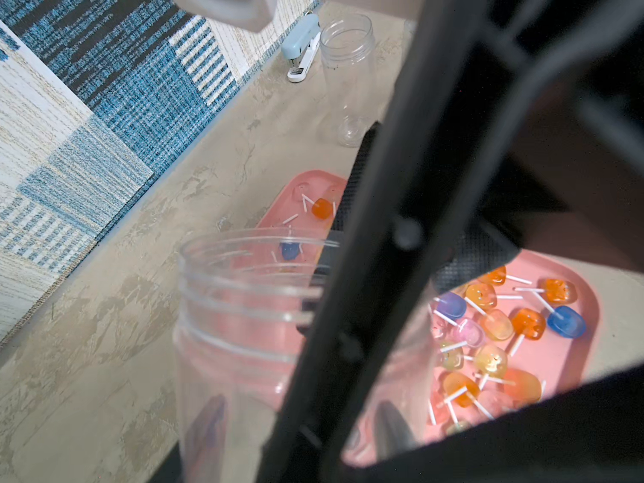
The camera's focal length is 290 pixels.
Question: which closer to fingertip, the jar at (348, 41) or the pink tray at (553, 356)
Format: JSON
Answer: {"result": "pink tray"}

